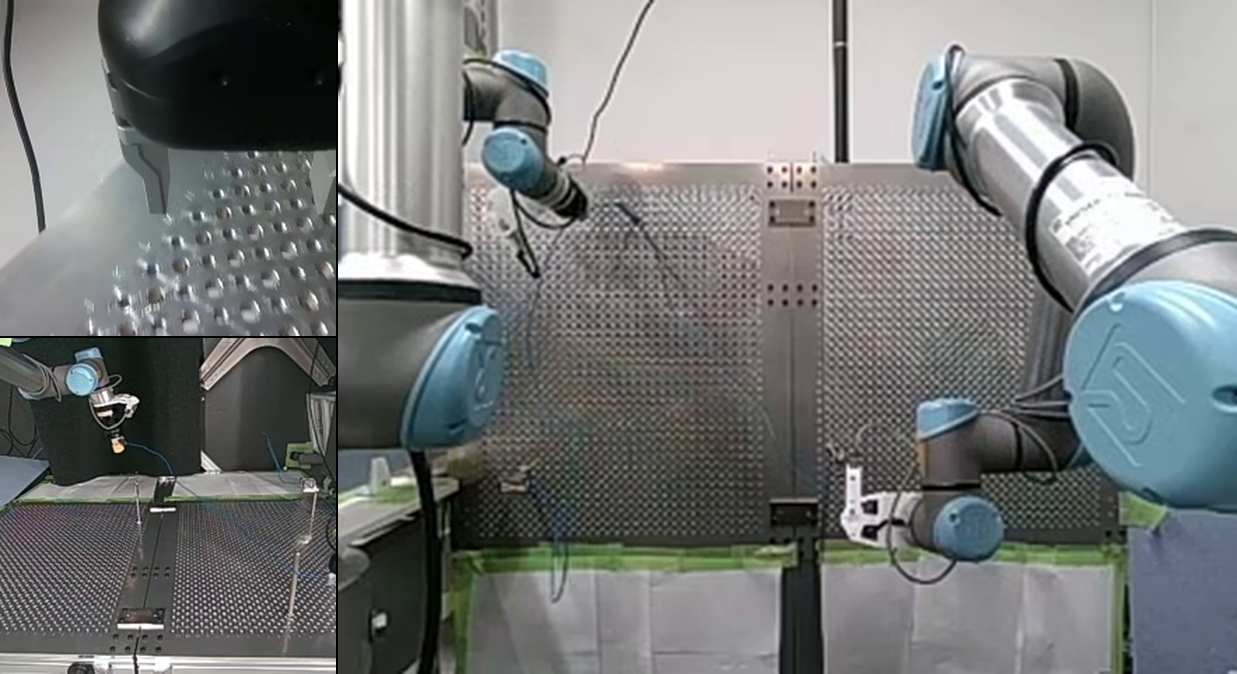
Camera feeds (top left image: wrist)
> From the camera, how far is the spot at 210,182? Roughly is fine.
roughly 25 centimetres
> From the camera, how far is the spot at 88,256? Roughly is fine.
roughly 22 centimetres
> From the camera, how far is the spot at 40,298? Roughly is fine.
roughly 21 centimetres
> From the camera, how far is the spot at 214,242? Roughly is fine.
roughly 22 centimetres
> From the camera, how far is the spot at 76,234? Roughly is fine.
roughly 23 centimetres
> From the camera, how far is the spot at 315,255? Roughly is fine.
roughly 21 centimetres
